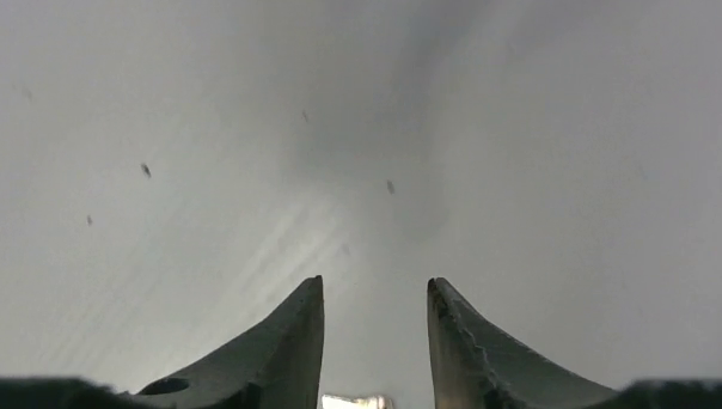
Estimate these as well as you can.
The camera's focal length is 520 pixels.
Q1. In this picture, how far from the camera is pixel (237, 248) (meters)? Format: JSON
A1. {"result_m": 0.219}

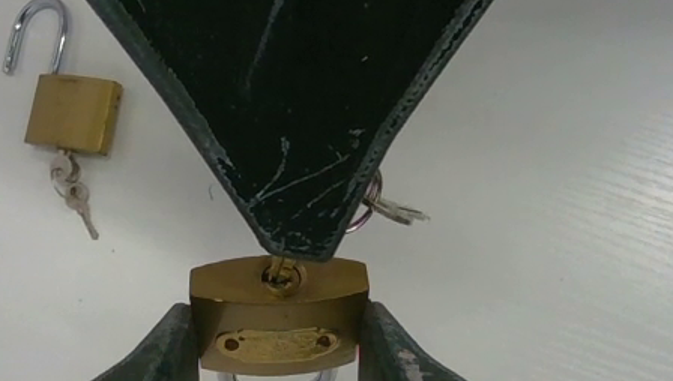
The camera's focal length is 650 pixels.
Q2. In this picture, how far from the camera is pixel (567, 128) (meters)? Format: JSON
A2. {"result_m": 0.348}

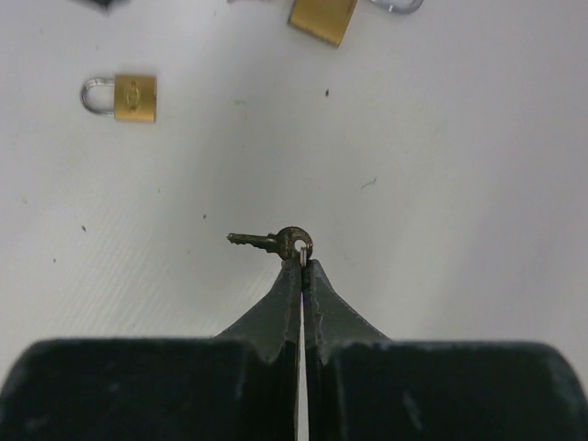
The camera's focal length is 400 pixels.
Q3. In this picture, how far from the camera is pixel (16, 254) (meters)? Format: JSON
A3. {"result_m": 0.322}

